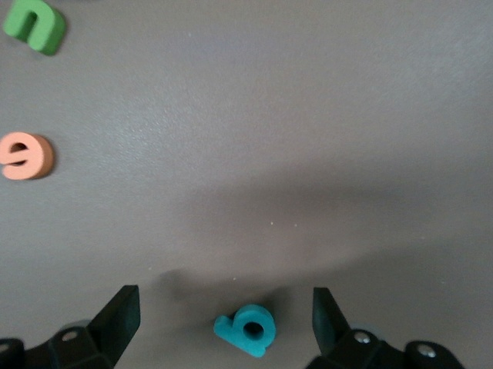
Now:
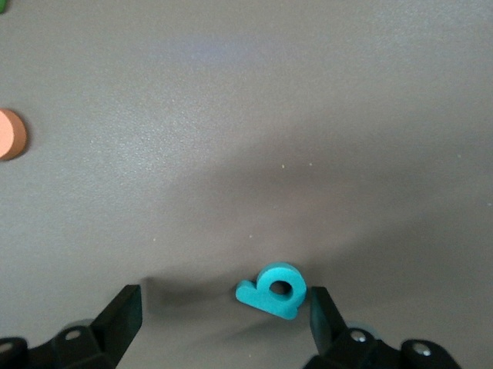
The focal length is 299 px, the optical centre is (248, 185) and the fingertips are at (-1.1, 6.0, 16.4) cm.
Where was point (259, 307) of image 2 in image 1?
[232, 342]
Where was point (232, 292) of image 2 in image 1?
[210, 325]
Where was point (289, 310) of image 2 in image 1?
[258, 349]
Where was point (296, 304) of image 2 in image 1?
[264, 344]
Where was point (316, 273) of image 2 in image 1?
[287, 315]
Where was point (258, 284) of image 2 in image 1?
[234, 323]
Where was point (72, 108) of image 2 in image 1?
[95, 132]
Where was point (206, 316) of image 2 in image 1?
[185, 343]
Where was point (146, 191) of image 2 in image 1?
[153, 207]
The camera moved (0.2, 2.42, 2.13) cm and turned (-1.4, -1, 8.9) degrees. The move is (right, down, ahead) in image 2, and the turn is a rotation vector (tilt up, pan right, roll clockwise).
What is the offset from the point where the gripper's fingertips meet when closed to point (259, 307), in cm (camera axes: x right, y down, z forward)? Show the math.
Match in image 1: (232, 342)
Lens distortion: small, but the shift is too small to rely on once the turn is undone
Depth: about 14.5 cm
Right of the camera = (x - centre x) * depth / focal length = (259 - 248) * 14.5 / 299 = 0.5 cm
Down from the camera = (y - centre y) * depth / focal length = (307 - 185) * 14.5 / 299 = 5.9 cm
From the fingertips = (right, down, depth) - fingertips = (0.5, 5.9, 14.5) - (-1.1, 6.0, 16.4) = (1.6, -0.1, -1.9) cm
Would closing now pinch that exact spot? yes
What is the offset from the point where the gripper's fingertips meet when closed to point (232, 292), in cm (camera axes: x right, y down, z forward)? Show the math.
Match in image 1: (210, 325)
Lens distortion: small
With the camera's turn undone = (210, 325) rotated by (1.4, 1, -8.9) degrees = (237, 320)
Disparity in y = 320 - 292 = 28 px
Pixels from centre = 320 - 185 = 135 px
Depth = (focal length * move down - pixels from centre * move ahead) / disparity = (299 * 2.42 - 135 * 2.13) / 28 = (723.58 - 287.55) / 28 = 436.03 / 28 = 15.6 cm
Right of the camera = (x - centre x) * depth / focal length = (232 - 248) * 15.6 / 299 = -0.8 cm
Down from the camera = (y - centre y) * depth / focal length = (292 - 185) * 15.6 / 299 = 5.6 cm
From the fingertips = (right, down, depth) - fingertips = (-0.8, 5.6, 15.6) - (-1.1, 6.0, 16.4) = (0.3, -0.4, -0.8) cm
Would closing now pinch that exact spot? yes
